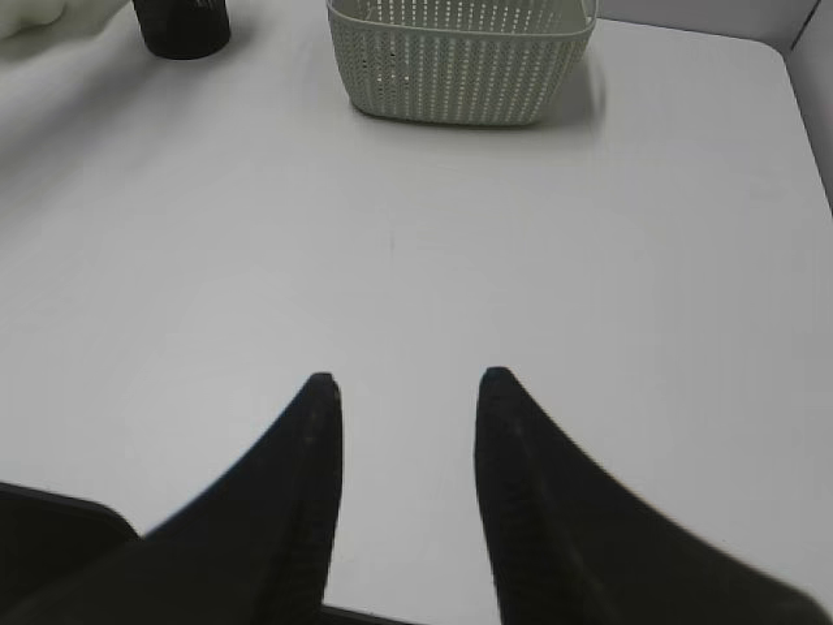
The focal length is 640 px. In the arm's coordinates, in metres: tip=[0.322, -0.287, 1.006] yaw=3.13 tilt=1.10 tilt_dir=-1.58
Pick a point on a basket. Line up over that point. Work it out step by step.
Basket: pixel (440, 61)
Spot straight below the gripper: below the picture
Error right in the picture ≈ 0.029 m
Error up in the picture ≈ 0.377 m
Picture right, in the arm's axes = (cos(yaw), sin(yaw)) = (cos(3.13), sin(3.13)) = (-1.000, 0.012)
Picture up, in the arm's axes = (-sin(yaw), cos(yaw)) = (-0.012, -1.000)
Move = error right × picture right + error up × picture up = 0.029 × (-1.000, 0.012) + 0.377 × (-0.012, -1.000) = (-0.034, -0.377) m
Goal = tip + move = (0.322, -0.287) + (-0.034, -0.377) = (0.288, -0.664) m
Length of the move = √((-0.034)² + (-0.377)²) = 0.379 m
Lined up to begin with (within 0.02 m)? 0.379 ≥ 0.02, so no
